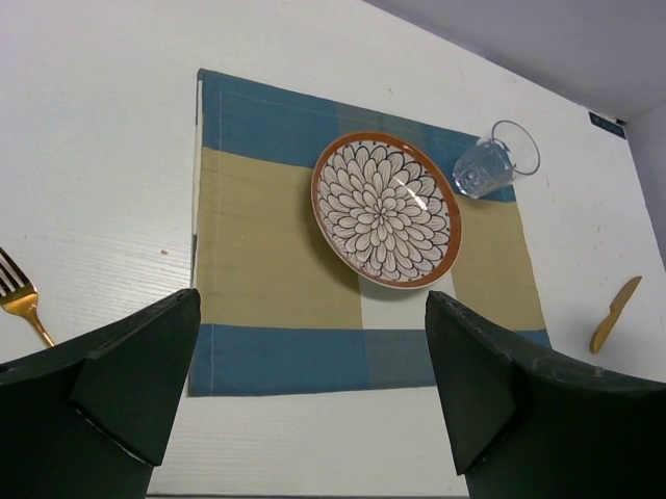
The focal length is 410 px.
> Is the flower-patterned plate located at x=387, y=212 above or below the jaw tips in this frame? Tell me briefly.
In the frame, the flower-patterned plate located at x=387, y=212 is above the jaw tips.
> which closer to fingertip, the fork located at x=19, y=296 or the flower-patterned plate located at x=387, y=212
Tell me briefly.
The closer one is the fork.
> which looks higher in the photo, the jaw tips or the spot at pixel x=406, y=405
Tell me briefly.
In the photo, the jaw tips appear higher than the spot at pixel x=406, y=405.
